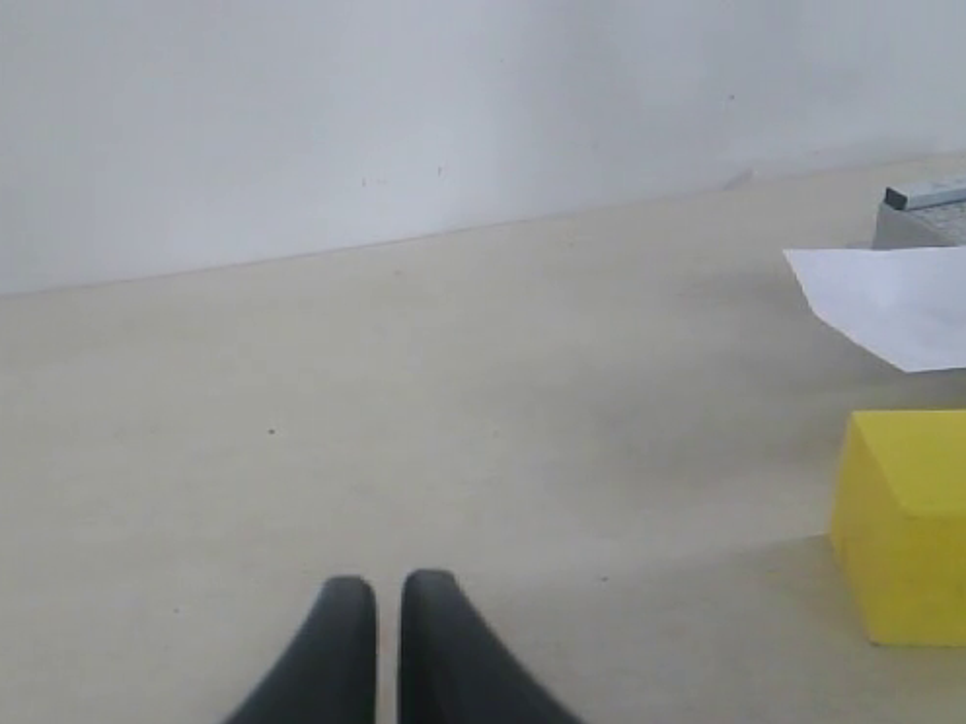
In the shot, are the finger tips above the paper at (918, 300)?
no
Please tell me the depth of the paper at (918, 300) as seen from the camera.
46.0 cm
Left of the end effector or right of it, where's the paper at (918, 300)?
right
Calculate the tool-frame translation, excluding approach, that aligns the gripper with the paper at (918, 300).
25.0 cm right, 3.4 cm down
